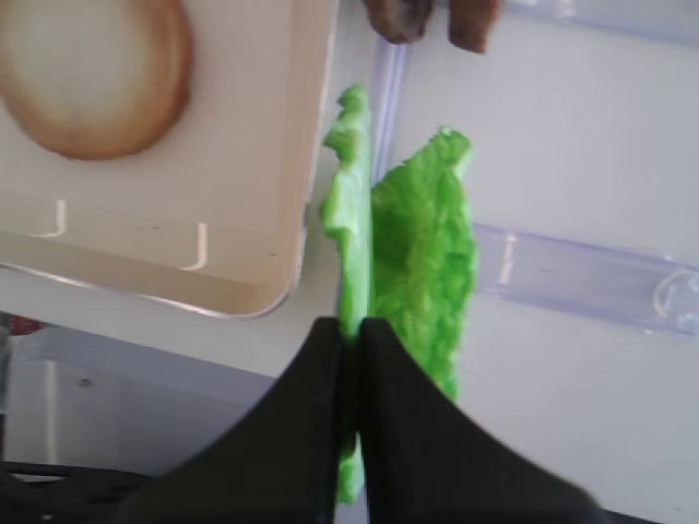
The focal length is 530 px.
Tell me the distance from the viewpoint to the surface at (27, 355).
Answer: 0.57 m
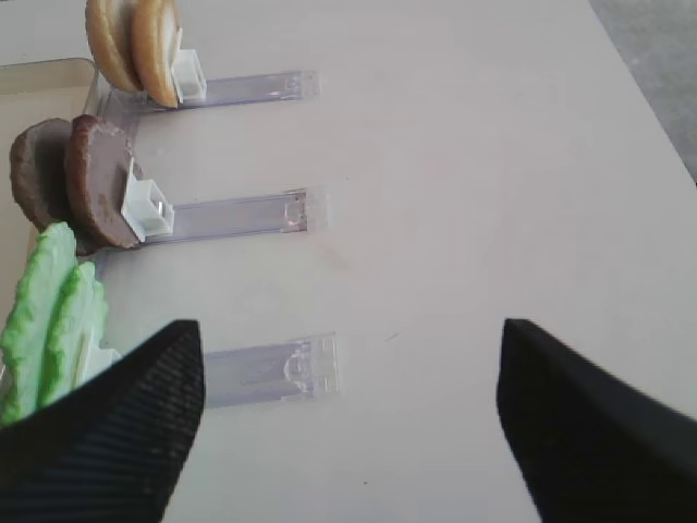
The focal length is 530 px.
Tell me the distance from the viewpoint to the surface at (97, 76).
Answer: 0.49 m
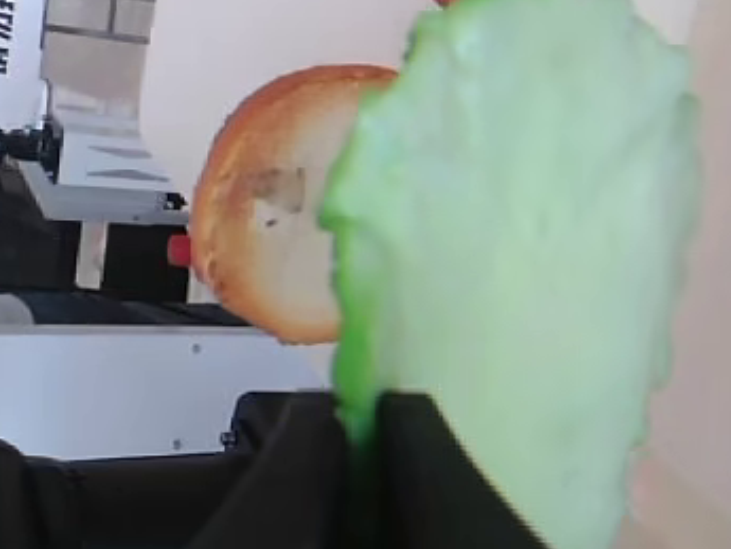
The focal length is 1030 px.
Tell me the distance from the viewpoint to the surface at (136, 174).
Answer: 1.27 m
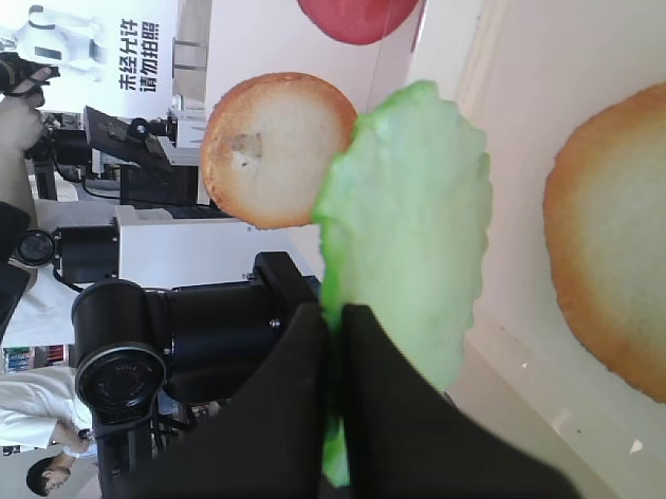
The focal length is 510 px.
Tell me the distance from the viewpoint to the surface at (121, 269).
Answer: 0.91 m
